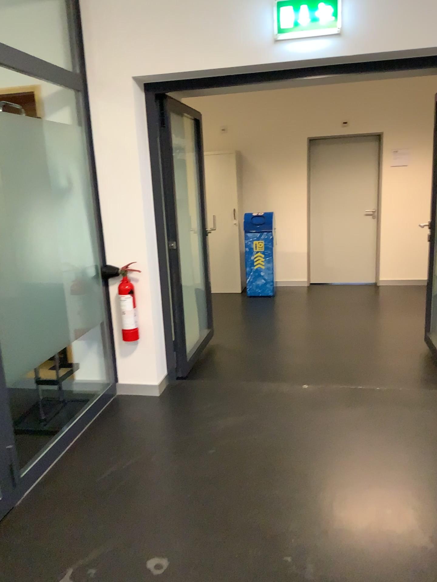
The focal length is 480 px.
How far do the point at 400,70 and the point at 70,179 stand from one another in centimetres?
222

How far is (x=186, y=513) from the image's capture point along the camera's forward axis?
2.12m

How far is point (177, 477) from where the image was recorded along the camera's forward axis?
238 centimetres

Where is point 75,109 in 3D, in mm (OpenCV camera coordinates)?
(-883, -1090, 3006)

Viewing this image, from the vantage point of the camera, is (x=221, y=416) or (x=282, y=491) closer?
(x=282, y=491)

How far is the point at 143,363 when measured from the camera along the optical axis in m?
3.34

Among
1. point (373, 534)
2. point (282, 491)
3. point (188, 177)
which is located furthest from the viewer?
point (188, 177)

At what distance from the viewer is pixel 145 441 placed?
108 inches

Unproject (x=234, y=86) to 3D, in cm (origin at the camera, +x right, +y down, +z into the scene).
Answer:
(11, -131, 319)

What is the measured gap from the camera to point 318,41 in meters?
2.64

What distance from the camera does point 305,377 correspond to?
355 centimetres

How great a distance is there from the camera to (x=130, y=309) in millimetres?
3197

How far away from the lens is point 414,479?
7.40 ft

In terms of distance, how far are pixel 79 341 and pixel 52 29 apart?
1.99 meters

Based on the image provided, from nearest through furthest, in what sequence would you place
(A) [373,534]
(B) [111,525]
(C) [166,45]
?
1. (A) [373,534]
2. (B) [111,525]
3. (C) [166,45]

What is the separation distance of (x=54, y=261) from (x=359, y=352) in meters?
2.58

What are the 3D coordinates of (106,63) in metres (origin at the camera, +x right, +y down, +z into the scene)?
(-0.66, -1.33, 2.91)

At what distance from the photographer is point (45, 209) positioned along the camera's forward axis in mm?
2627

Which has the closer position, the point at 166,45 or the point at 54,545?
the point at 54,545

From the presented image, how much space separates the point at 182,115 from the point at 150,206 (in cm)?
94

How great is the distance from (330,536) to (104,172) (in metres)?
2.34

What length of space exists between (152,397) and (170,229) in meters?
1.17

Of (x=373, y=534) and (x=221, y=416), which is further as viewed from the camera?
(x=221, y=416)
